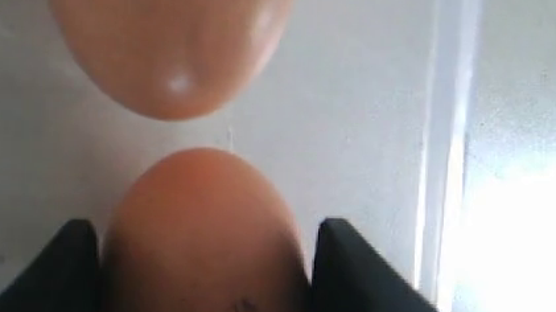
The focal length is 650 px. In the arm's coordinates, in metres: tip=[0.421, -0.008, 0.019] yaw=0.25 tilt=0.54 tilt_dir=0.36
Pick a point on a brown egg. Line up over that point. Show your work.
Brown egg: at (201, 299)
Going straight down, the gripper lands at: (206, 266)
Error right in the image ≈ -0.010 m
Error up in the image ≈ 0.006 m (measured in the arm's xy plane; from this camera angle, the point appears below the landing spot)
Image right, in the arm's axes = (cos(yaw), sin(yaw)) = (cos(0.25), sin(0.25)) = (0.969, 0.247)
Image up, in the arm's axes = (-sin(yaw), cos(yaw)) = (-0.247, 0.969)
Move = error right × image right + error up × image up = -0.010 × (0.969, 0.247) + 0.006 × (-0.247, 0.969) = (-0.011, 0.003) m
Goal = tip + move = (0.421, -0.008) + (-0.011, 0.003) = (0.410, -0.005) m
Length of the move = √((-0.011)² + 0.003²) = 0.011 m
Lined up before the move (within 0.02 m)? 0.011 < 0.02, so yes
